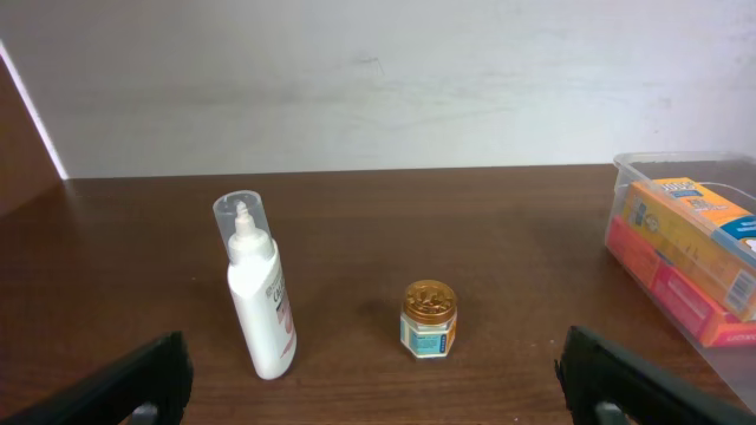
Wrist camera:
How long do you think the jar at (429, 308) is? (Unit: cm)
approx. 6 centimetres
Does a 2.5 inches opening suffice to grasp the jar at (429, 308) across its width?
yes
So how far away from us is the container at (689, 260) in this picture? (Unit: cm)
approx. 30 centimetres
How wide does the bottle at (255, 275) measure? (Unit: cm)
approx. 3 centimetres
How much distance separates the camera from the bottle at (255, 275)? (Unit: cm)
approx. 24 centimetres
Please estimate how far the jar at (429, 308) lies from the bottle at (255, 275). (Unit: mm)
approx. 125 millimetres
